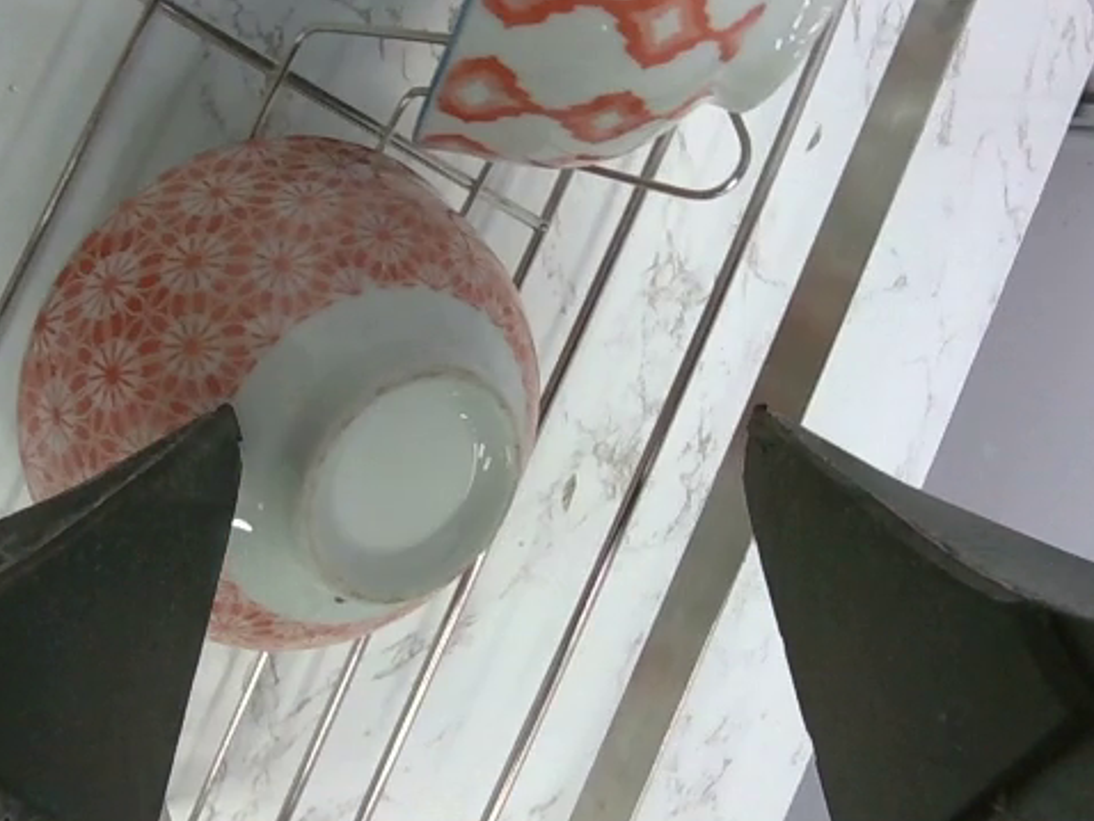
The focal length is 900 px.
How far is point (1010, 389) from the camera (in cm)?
55.3
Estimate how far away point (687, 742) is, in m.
0.41
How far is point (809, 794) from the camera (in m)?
0.51
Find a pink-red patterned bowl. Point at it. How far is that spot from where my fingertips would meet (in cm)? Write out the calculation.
Where the fingertips would meet: at (488, 433), depth ≈ 14.9 cm
Pink-red patterned bowl: at (291, 282), depth ≈ 15.9 cm
Ahead = object depth − fingertip depth = 15.9 − 14.9 = 1.0 cm
Right of the fingertips ≈ -3.5 cm
Down from the fingertips ≈ -2.5 cm
Distance = √(ahead² + right² + down²) = √(1.0² + (-3.5)² + (-2.5)²) = 4.4 cm
